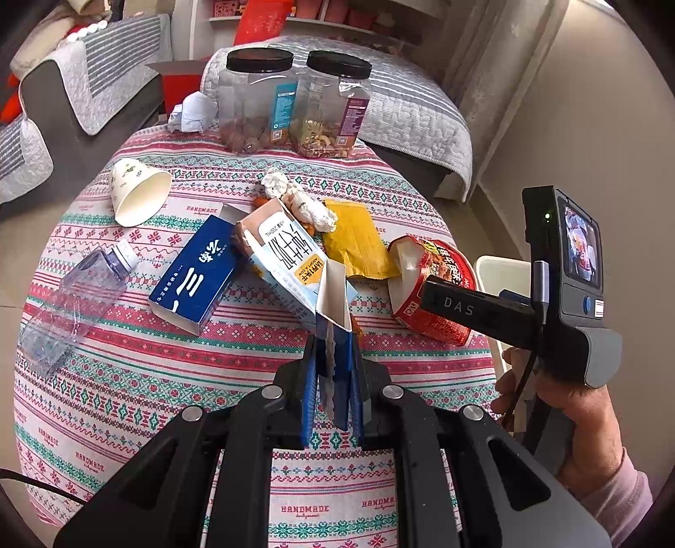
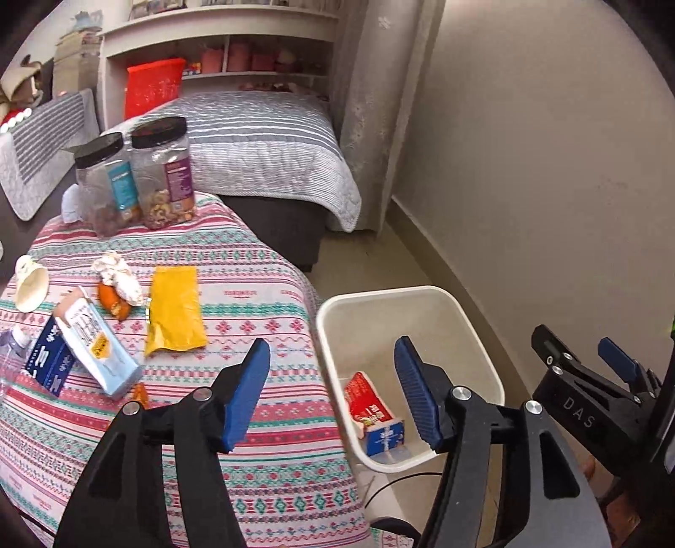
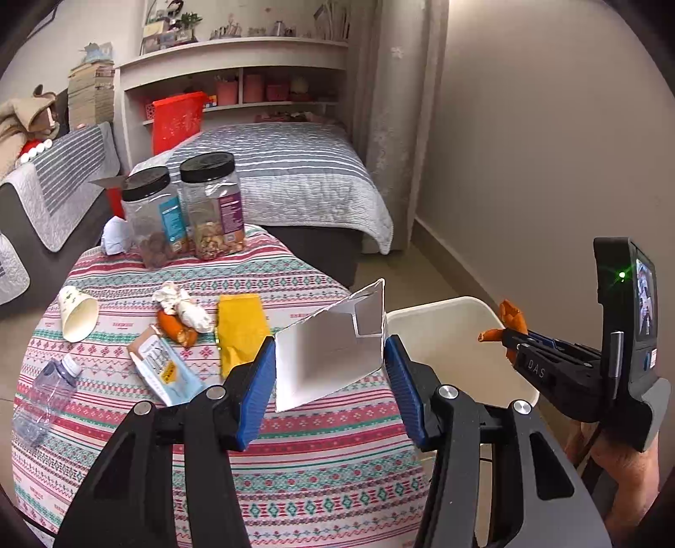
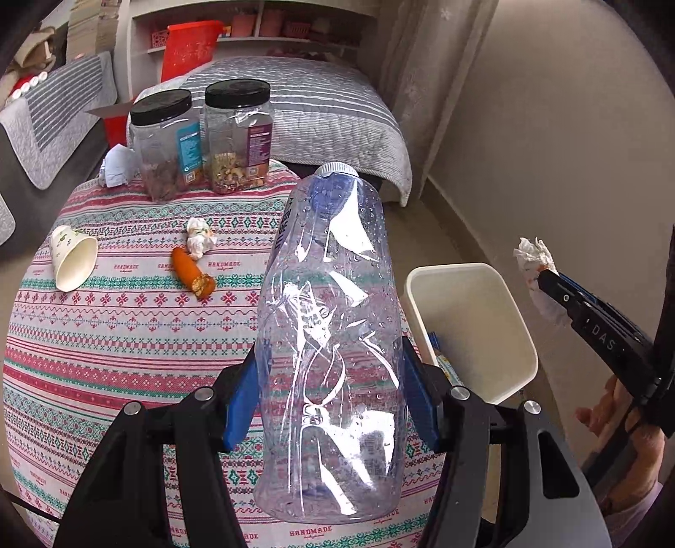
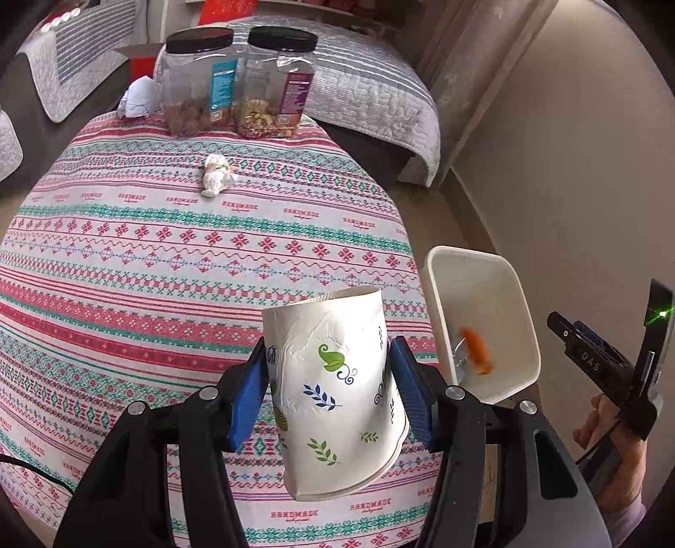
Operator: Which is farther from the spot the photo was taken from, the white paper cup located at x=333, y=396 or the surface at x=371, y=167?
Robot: The surface at x=371, y=167.
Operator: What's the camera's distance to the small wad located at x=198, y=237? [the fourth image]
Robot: 0.290 m.
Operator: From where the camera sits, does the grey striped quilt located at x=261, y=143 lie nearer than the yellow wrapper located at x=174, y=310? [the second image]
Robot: No.
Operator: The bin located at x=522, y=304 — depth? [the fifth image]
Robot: 0.363 m.
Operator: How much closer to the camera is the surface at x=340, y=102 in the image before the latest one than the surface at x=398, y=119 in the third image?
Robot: 0.164 m.
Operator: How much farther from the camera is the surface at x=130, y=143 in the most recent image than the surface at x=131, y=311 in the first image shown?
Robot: 0.053 m.
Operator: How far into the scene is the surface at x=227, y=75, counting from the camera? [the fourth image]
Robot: 0.403 m.
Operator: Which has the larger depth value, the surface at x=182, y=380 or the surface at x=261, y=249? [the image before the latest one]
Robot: The surface at x=261, y=249.
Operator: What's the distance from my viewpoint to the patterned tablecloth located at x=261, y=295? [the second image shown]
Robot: 0.315 m.
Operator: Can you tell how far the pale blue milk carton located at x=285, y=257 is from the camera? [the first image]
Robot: 0.225 m.
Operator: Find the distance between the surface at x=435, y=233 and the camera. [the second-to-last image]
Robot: 0.858 m.
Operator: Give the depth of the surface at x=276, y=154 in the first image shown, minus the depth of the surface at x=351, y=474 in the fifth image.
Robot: 0.277 m.
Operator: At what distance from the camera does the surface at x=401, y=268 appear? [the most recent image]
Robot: 0.301 m.
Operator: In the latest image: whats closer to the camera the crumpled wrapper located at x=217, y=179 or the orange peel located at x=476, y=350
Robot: The crumpled wrapper.
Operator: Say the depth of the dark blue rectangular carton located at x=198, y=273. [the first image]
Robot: 0.206 m.
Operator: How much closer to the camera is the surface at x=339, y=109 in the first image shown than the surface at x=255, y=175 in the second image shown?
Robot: 0.128 m.
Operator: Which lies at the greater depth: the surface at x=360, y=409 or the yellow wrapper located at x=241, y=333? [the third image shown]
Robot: The yellow wrapper located at x=241, y=333.
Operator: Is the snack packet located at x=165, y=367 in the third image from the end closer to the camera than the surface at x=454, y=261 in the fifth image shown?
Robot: Yes.
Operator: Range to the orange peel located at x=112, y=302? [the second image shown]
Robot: 0.240 m.
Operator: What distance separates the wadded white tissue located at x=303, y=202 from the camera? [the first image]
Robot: 0.281 m.
